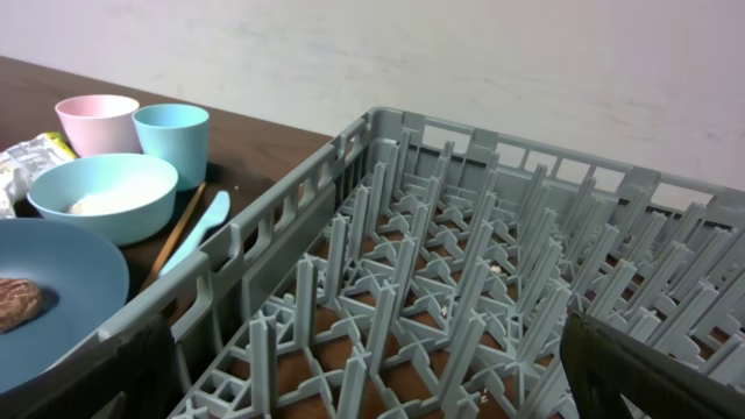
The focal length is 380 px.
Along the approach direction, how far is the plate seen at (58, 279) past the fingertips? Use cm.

17.2

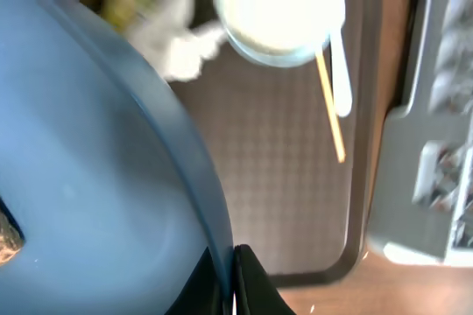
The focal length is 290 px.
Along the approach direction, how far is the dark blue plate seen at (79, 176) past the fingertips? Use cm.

3.6

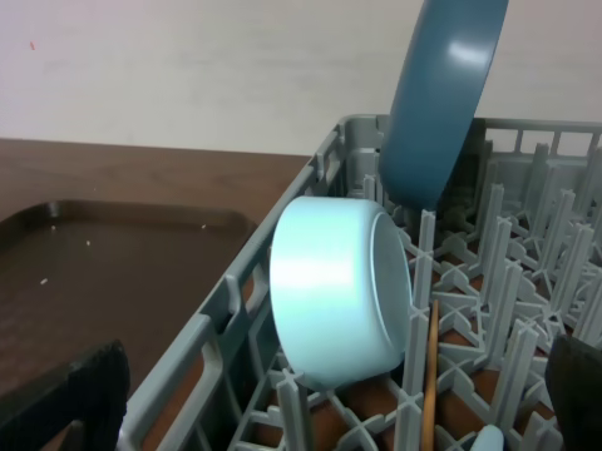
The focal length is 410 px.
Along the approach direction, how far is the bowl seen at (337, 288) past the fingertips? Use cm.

9.8

